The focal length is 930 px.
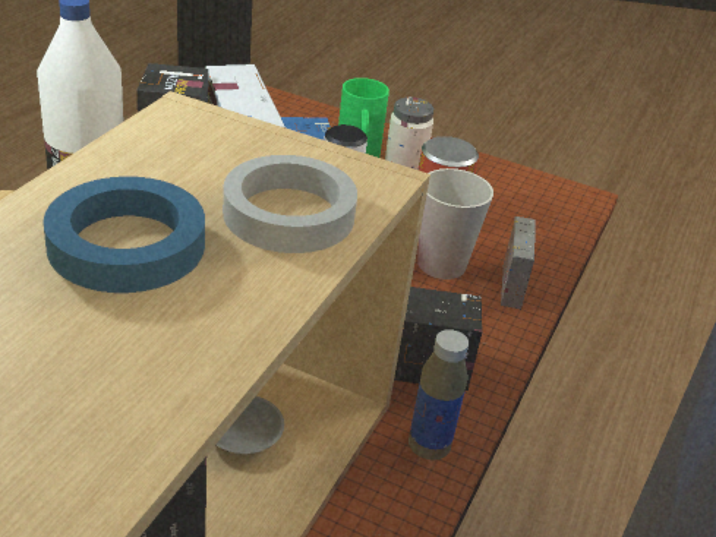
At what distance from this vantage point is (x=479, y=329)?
94.7cm

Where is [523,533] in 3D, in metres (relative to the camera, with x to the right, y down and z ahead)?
(0.321, 0.515, 1.819)

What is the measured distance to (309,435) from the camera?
901 millimetres

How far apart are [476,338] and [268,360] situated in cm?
40.4

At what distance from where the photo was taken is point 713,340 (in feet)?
4.355

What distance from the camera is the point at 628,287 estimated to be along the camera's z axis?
2517mm

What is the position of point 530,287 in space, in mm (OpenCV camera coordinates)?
(214, 23, 1157)

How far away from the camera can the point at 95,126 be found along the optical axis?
0.991 meters

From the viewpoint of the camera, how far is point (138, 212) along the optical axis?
2.293ft

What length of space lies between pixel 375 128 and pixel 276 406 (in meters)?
0.533

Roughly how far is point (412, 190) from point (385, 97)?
0.564 meters

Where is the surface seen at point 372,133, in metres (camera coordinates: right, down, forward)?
(0.021, -0.193, 1.329)

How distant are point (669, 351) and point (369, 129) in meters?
1.311

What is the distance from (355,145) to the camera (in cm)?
113.2

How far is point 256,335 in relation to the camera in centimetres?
60.6

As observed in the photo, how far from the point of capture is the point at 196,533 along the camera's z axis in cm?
61.3

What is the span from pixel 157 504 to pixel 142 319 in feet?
0.488
